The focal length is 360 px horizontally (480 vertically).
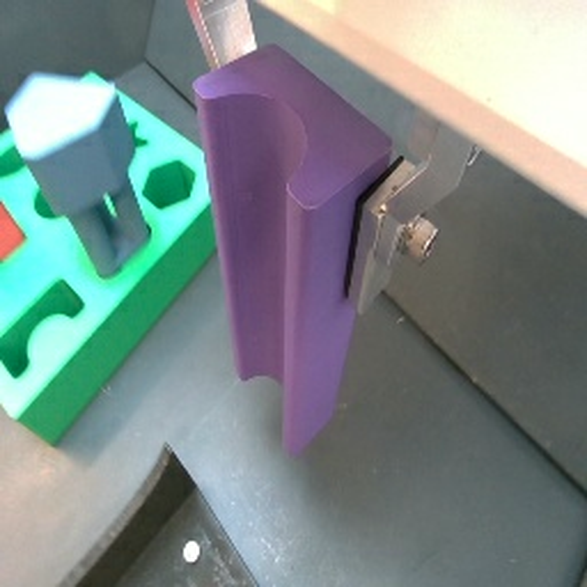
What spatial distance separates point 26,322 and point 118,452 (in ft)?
0.359

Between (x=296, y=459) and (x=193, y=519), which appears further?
(x=296, y=459)

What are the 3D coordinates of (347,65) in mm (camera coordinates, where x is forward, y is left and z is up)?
(347, -59, 167)

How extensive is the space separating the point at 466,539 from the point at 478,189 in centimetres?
20.2

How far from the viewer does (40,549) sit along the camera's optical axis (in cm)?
25.5

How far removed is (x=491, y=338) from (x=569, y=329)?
0.167ft

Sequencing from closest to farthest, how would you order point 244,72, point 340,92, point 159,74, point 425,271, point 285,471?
1. point 244,72
2. point 285,471
3. point 425,271
4. point 340,92
5. point 159,74

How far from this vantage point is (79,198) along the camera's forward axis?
23.9 cm

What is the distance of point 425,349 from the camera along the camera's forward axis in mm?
320

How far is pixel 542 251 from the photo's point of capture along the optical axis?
0.878 feet

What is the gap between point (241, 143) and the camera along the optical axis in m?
0.135

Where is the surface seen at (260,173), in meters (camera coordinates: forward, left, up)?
(0.143, 0.011, 0.036)

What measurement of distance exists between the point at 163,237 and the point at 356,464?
0.706 ft

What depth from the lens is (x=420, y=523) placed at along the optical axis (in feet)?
0.855

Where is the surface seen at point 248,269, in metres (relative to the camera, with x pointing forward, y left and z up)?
(0.174, 0.018, 0.009)

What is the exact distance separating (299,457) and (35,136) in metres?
0.244

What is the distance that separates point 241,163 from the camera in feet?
0.459

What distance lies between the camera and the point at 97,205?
276 mm

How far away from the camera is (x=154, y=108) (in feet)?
1.550

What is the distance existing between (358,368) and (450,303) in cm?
8.9

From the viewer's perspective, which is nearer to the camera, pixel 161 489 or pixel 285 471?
pixel 161 489

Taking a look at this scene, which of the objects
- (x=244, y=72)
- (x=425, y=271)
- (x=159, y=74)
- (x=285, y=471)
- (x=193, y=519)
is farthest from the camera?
(x=159, y=74)

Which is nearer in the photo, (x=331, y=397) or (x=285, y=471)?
(x=331, y=397)
